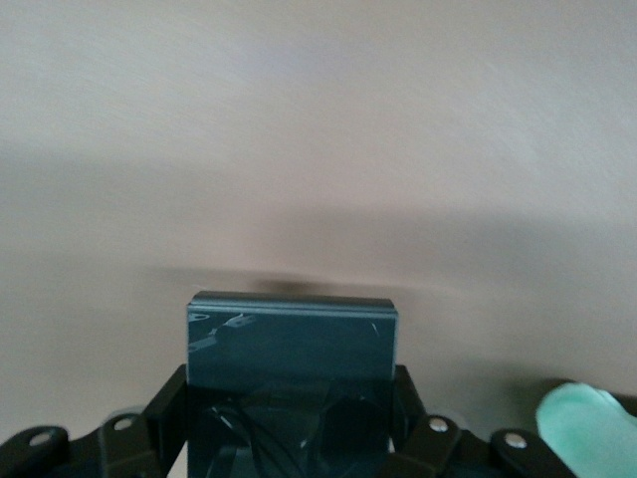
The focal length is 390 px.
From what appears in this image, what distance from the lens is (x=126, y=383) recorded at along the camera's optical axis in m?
0.196

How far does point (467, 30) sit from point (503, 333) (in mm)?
143

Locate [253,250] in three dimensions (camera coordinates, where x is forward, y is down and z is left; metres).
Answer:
(0.182, 0.005, 0.032)

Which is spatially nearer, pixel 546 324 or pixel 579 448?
pixel 579 448

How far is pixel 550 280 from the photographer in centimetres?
18.8

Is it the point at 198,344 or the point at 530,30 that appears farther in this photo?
the point at 530,30

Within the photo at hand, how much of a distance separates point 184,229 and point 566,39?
18.9 centimetres

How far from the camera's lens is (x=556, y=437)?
0.599ft

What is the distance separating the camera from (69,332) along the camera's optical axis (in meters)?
0.189

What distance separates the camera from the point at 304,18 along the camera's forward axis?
0.529ft

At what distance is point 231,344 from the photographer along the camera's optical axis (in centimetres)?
13.4

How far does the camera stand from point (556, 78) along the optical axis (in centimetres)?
16.8

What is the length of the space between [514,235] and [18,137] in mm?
231

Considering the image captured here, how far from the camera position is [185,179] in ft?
0.573

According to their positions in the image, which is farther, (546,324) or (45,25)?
(546,324)

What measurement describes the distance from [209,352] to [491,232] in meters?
0.136

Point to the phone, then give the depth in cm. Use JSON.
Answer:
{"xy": [291, 345], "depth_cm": 13.4}

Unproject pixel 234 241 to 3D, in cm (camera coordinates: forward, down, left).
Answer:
(18.1, 0.0, 4.1)
